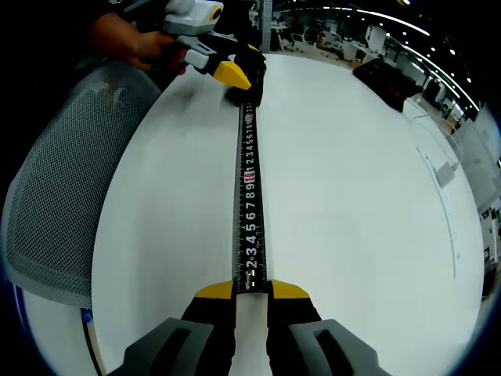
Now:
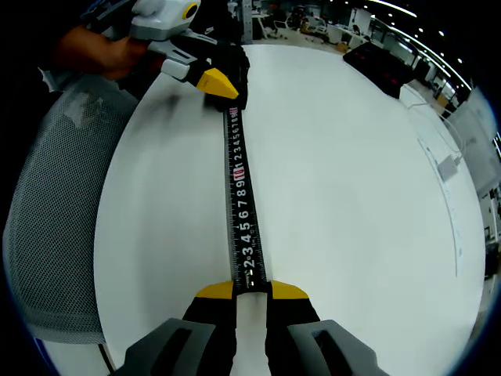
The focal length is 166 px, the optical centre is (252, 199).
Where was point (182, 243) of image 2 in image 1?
[192, 216]
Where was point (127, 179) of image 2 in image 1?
[145, 159]
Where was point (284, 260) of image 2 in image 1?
[287, 240]
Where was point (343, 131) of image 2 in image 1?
[347, 136]
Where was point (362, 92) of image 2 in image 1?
[368, 104]
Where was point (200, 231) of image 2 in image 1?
[211, 207]
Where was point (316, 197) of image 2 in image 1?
[319, 188]
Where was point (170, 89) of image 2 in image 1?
[192, 87]
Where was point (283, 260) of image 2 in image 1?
[286, 240]
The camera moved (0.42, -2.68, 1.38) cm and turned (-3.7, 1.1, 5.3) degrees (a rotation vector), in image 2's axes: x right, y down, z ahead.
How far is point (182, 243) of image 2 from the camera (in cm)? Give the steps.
In image 1: (192, 216)
Lens distortion: too large to triangulate
Estimated depth ≈ 13.5 cm
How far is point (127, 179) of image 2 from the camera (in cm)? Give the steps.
In image 1: (145, 159)
Lens distortion: too large to triangulate
Estimated depth ≈ 16.3 cm
